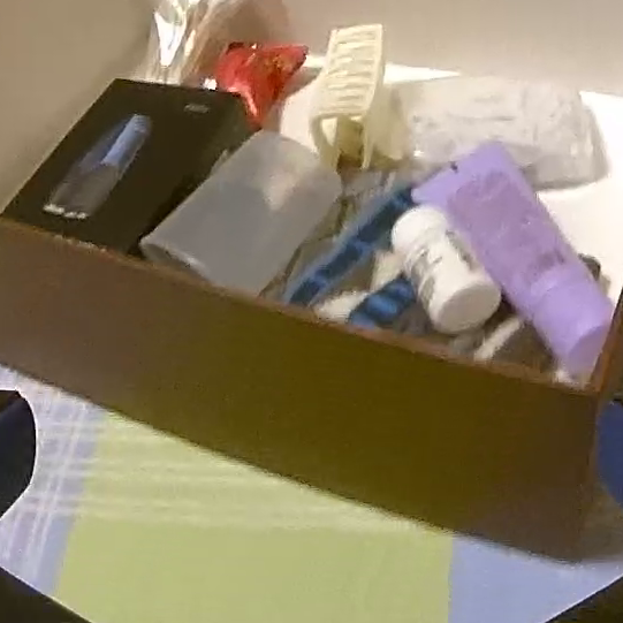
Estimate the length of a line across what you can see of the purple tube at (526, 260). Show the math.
Actual span ~ 3.2 cm
Opposite edges: (498, 285), (560, 231)
Span in the image = sqrt((560 - 498)**2 + (285 - 231)**2) = 82 px
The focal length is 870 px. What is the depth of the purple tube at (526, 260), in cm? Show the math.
Depth = focal length * actual span / span in the image = 870 * 3.2 / 82 = 34.0 cm
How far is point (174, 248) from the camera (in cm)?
34.9
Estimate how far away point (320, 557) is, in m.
0.289
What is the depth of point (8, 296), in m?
0.307
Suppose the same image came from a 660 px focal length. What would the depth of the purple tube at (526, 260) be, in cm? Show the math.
Depth = focal length * actual span / span in the image = 660 * 3.2 / 82 = 25.8 cm
